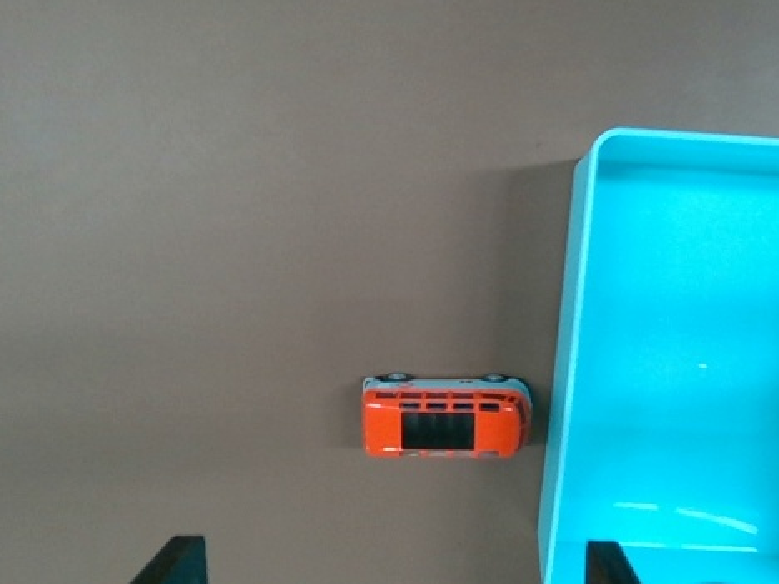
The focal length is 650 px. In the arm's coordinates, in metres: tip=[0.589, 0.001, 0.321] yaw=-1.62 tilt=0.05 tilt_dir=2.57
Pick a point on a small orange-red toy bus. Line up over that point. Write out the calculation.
Small orange-red toy bus: at (475, 416)
Where the gripper would land: (436, 329)
Gap right in the image ~ 0.027 m
Gap up in the image ~ -0.051 m
Image right, in the arm's axes = (cos(yaw), sin(yaw)) = (cos(-1.62), sin(-1.62)) = (-0.049, -0.999)
Image up, in the arm's axes = (-sin(yaw), cos(yaw)) = (0.999, -0.049)
Move = gap right * image right + gap up * image up = 0.027 * (-0.049, -0.999) + (-0.051) * (0.999, -0.049) = (-0.052, -0.024) m
New position = tip + move = (0.589, 0.001) + (-0.052, -0.024) = (0.537, -0.023) m
Distance to move = sqrt((-0.052)**2 + (-0.024)**2) = 0.057 m
Lined up already (within 0.02 m)? 0.057 >= 0.02, so no
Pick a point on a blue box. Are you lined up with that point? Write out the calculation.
Blue box: at (766, 331)
Where the gripper would land: (436, 329)
Gap right in the image ~ 0.245 m
Gap up in the image ~ -0.005 m
Image right, in the arm's axes = (cos(yaw), sin(yaw)) = (cos(-1.62), sin(-1.62)) = (-0.049, -0.999)
Image up, in the arm's axes = (-sin(yaw), cos(yaw)) = (0.999, -0.049)
Move = gap right * image right + gap up * image up = 0.245 * (-0.049, -0.999) + (-0.005) * (0.999, -0.049) = (-0.017, -0.245) m
New position = tip + move = (0.589, 0.001) + (-0.017, -0.245) = (0.572, -0.244) m
Distance to move = sqrt((-0.017)**2 + (-0.245)**2) = 0.246 m
Lined up (within 0.02 m)? 0.246 >= 0.02, so no
